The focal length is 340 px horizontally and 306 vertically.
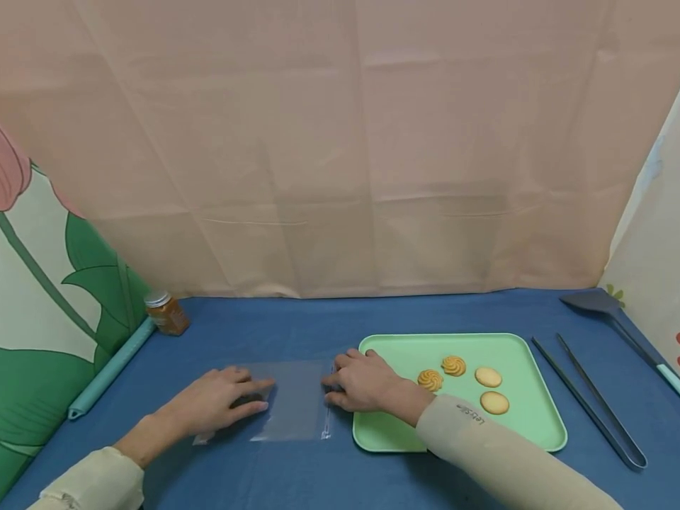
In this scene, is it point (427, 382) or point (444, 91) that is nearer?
point (444, 91)

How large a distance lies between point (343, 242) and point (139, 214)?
377 millimetres

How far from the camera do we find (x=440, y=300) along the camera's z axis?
0.74 meters

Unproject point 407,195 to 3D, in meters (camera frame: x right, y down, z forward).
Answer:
(0.117, -0.113, 0.571)

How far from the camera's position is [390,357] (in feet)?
1.92

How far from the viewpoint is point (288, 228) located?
0.65 meters

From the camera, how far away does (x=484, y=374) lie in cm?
55.3

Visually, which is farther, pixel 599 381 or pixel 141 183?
pixel 141 183

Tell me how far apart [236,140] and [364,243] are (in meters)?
0.29

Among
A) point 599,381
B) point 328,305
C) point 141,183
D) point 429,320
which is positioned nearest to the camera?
point 599,381

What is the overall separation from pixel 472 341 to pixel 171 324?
59.4 cm

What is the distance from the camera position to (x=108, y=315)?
2.302 feet

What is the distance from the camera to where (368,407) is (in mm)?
462

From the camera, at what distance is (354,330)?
0.68 meters

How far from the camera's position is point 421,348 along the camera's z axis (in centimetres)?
60.4

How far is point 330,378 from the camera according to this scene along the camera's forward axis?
1.747 ft

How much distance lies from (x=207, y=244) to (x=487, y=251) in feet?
1.83

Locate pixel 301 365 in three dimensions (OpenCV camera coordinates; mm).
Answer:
(-69, 224, 627)

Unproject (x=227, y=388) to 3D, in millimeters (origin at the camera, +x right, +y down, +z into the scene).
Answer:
(-163, 218, 515)

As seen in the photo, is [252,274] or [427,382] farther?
[252,274]

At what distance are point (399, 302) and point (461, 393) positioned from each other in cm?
26.1

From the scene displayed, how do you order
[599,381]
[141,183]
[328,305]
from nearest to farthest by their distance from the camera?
[599,381]
[141,183]
[328,305]

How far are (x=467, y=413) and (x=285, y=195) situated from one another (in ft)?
1.48
